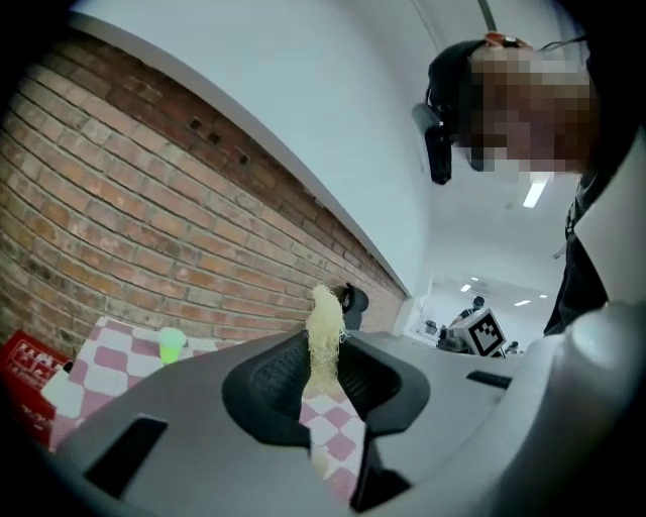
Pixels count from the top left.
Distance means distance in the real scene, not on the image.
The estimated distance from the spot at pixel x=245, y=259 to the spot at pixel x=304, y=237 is 28.1 centimeters.
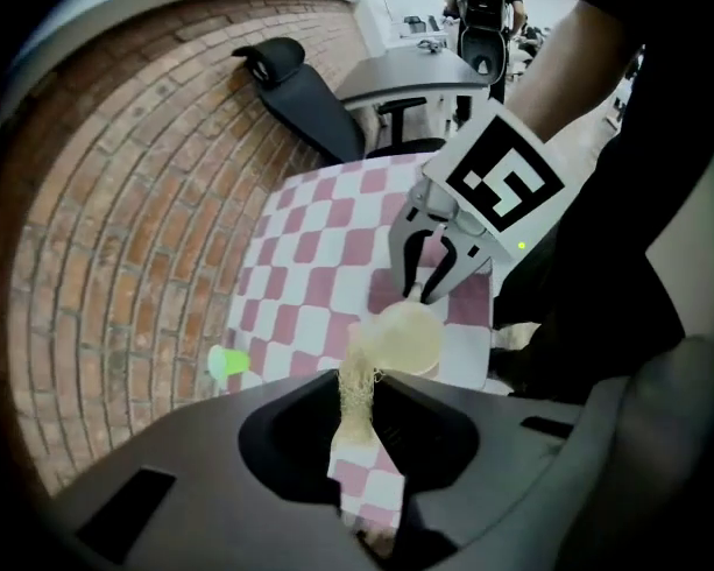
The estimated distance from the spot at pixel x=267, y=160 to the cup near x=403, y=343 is 69.8 centimeters.
